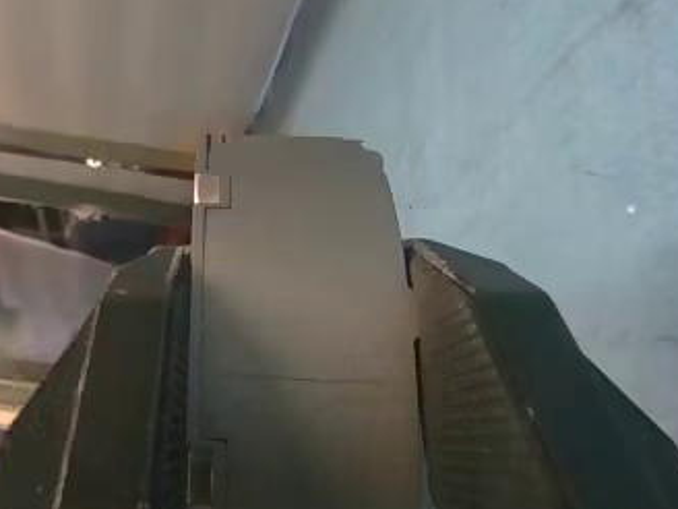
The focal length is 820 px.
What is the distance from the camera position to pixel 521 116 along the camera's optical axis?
0.291 meters

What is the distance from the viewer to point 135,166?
3.696 feet

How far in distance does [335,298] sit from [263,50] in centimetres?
84.5

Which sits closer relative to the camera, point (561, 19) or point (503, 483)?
point (503, 483)

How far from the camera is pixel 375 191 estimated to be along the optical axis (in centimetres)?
10.6

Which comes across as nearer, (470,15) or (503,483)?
(503,483)

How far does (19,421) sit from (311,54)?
73.7cm

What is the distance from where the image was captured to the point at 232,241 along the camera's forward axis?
0.322ft

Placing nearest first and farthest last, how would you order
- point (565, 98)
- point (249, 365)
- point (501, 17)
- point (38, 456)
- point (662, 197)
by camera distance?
point (38, 456) < point (249, 365) < point (662, 197) < point (565, 98) < point (501, 17)

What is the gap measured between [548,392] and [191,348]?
0.037 meters

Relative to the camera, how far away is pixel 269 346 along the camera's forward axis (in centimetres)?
9.1

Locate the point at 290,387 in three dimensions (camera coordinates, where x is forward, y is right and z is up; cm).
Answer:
(8.9, -0.5, -1.4)

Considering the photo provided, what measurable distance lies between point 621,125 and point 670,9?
32mm

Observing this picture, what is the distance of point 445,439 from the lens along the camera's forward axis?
8.4cm

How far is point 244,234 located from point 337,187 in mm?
14

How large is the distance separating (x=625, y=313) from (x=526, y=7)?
13.1 centimetres

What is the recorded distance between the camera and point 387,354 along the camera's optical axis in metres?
0.093

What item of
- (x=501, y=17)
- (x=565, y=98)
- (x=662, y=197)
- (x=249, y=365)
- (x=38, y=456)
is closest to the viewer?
(x=38, y=456)

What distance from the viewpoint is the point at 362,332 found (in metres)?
0.094

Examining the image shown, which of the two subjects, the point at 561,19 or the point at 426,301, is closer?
the point at 426,301

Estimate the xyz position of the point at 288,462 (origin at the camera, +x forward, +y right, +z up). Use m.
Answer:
(0.086, -0.005, -0.021)

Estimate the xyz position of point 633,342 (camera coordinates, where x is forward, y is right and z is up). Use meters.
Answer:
(0.214, 0.070, -0.021)

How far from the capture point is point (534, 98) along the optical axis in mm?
284
